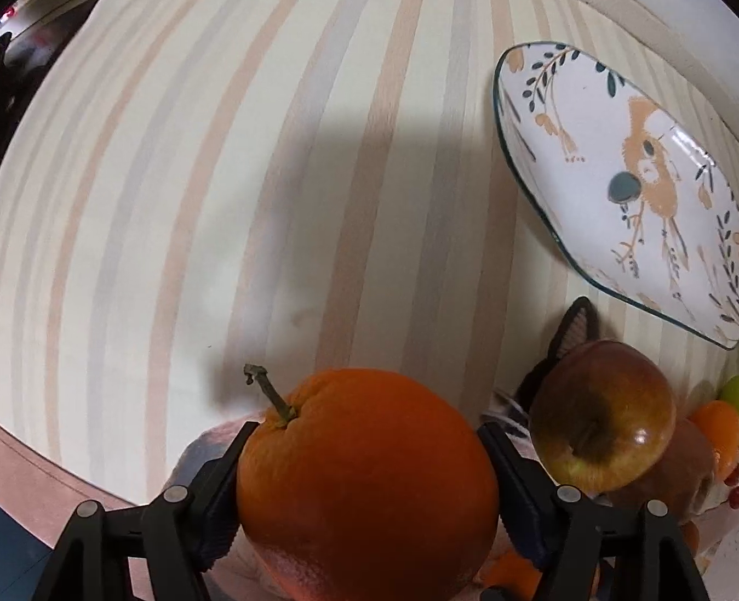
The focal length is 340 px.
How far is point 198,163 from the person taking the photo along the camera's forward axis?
13.4cm

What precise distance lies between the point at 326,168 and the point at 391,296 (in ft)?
0.204

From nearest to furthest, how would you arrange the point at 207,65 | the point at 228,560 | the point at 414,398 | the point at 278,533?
the point at 278,533 < the point at 414,398 < the point at 228,560 < the point at 207,65

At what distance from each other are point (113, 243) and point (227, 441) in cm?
11.0

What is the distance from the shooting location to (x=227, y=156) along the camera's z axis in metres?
0.135

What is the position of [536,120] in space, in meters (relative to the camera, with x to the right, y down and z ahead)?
(0.083, -0.093, 0.137)

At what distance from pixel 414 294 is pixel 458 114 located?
0.095m

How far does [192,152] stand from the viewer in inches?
5.27

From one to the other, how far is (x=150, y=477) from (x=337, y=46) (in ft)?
0.786

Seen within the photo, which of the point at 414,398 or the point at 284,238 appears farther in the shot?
the point at 284,238

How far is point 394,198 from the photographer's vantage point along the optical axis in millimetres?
138

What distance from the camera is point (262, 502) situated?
2.66 inches

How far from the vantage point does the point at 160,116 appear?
13.4 centimetres

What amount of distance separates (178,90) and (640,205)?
0.876 feet

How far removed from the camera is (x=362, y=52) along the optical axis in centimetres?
14.5

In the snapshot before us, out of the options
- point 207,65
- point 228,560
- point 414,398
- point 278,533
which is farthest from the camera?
point 207,65

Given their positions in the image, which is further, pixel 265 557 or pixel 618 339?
pixel 618 339

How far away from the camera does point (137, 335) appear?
125 mm

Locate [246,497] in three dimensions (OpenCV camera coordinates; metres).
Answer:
(-0.032, 0.049, 0.071)

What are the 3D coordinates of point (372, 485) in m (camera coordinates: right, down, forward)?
(0.001, 0.040, 0.065)

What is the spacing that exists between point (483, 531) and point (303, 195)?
13.6 centimetres

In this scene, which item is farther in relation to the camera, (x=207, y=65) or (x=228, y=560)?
(x=207, y=65)

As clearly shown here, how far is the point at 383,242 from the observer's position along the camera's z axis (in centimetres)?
13.6
